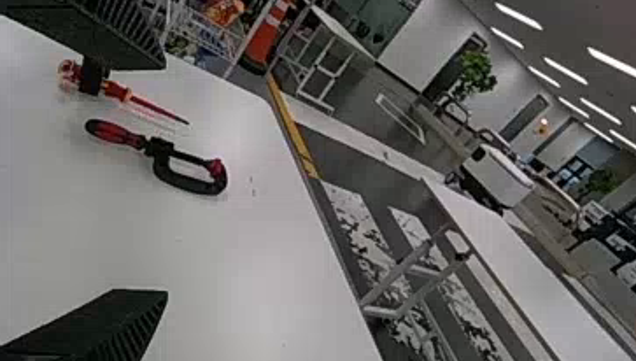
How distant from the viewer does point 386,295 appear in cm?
209.7

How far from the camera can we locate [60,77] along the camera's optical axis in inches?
21.75

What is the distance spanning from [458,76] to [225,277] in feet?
27.865

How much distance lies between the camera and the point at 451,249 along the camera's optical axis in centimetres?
322.9

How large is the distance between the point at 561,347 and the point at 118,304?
1140 mm

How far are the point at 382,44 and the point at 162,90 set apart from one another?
7638 millimetres

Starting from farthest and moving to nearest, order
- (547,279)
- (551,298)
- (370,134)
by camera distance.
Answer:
(370,134) > (547,279) > (551,298)

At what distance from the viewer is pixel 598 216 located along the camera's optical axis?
7.054 m

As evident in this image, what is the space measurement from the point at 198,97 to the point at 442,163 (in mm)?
5238

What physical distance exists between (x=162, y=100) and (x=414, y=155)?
15.086 ft

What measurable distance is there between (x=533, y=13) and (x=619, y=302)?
4.524 m

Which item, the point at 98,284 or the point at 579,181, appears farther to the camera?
the point at 579,181

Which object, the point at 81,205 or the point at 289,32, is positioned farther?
the point at 289,32

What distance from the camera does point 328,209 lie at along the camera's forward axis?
2.430m

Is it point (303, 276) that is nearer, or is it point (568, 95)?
point (303, 276)

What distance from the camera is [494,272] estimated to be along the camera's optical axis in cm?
111.0

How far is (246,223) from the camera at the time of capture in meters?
0.569

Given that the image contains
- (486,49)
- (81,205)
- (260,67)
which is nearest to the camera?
(81,205)

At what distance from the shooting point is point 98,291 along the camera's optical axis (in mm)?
352

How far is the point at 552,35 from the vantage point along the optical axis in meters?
6.433

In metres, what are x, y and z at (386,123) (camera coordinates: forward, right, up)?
(5.409, 0.959, 0.806)

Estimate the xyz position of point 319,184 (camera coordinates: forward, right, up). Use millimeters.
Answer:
(2627, 9, -30)

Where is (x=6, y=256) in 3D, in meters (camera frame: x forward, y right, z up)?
(0.324, -0.274, -0.067)
